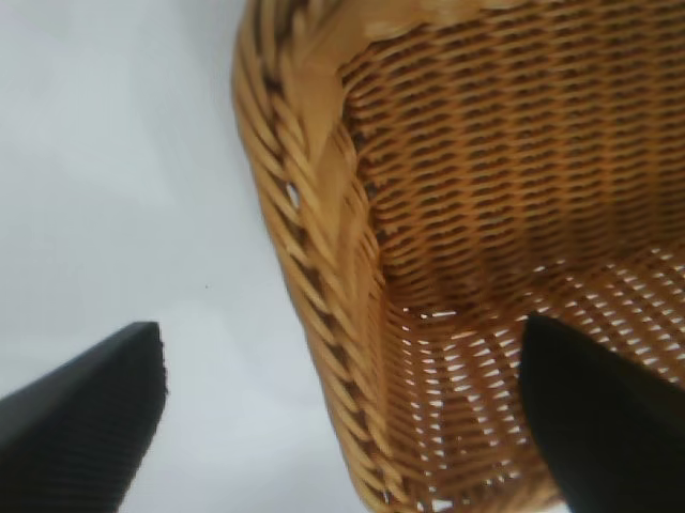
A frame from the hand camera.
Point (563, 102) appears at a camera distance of 0.23 meters.
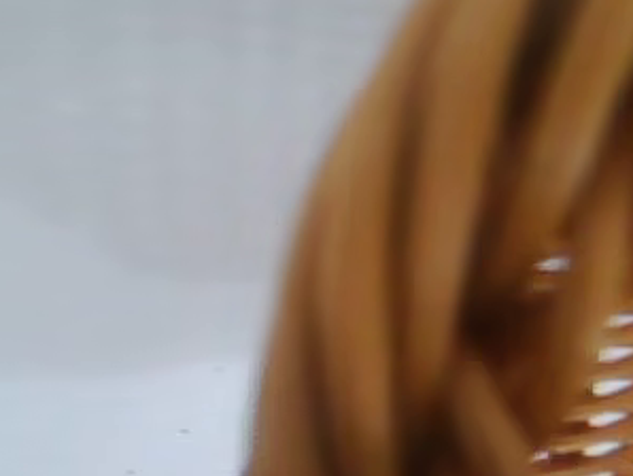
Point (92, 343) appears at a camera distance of 0.24 meters.
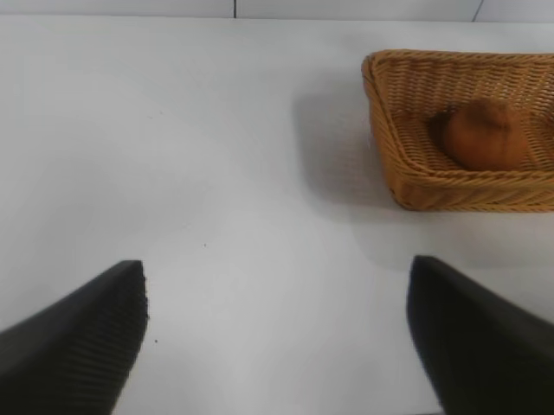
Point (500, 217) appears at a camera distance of 0.48 meters.
